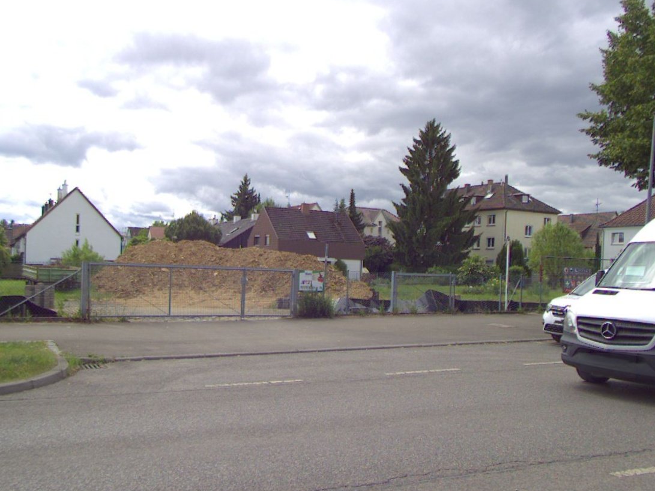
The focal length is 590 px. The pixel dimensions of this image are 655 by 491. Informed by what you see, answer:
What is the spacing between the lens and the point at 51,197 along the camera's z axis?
70.5m

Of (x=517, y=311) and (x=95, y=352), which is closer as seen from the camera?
(x=95, y=352)

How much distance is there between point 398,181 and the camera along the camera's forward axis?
80.1 metres

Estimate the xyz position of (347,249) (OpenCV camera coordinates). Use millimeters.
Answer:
(2106, 445, 68567)

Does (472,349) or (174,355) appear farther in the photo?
(472,349)

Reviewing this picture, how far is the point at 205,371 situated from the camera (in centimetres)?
852

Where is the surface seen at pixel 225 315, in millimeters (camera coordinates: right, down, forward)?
(-2723, 1789, 15461)

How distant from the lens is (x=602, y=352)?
8.64m

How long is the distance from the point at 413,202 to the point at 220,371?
222 feet

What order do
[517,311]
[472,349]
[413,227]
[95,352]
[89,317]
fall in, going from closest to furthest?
[95,352] < [472,349] < [89,317] < [517,311] < [413,227]

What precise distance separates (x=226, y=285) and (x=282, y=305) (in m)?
8.91

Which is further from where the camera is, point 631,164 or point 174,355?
point 631,164

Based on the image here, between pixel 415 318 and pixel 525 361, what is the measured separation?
591cm

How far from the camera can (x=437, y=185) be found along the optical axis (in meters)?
74.8

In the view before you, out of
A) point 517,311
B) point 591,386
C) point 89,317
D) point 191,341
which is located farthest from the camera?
point 517,311

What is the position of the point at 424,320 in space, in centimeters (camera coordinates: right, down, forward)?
(250, 193, 1603)

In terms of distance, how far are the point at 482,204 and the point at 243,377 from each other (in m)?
75.5

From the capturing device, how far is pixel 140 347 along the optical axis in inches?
398

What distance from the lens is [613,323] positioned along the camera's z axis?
28.8ft

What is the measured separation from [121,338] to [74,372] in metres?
2.86

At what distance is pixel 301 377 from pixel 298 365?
103cm

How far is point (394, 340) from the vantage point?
1256 cm

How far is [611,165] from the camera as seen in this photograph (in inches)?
834
